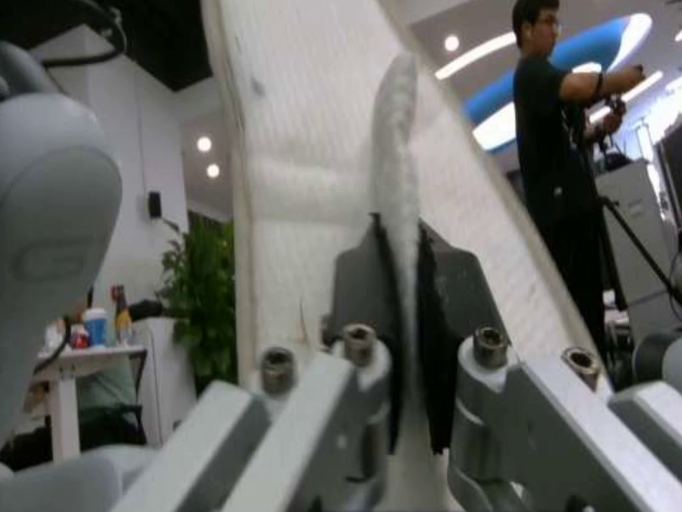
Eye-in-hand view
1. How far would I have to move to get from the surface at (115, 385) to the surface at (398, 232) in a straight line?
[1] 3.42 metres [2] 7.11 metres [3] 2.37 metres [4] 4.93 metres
3
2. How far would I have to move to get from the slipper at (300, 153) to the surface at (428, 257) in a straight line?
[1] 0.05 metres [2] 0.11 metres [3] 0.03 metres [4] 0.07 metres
4
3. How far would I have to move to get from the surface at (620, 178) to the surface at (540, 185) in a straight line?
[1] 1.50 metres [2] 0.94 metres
2
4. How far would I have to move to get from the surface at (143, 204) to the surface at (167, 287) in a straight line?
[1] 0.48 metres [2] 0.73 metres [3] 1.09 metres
2
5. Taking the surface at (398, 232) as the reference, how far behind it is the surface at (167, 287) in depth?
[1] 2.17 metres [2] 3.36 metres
2
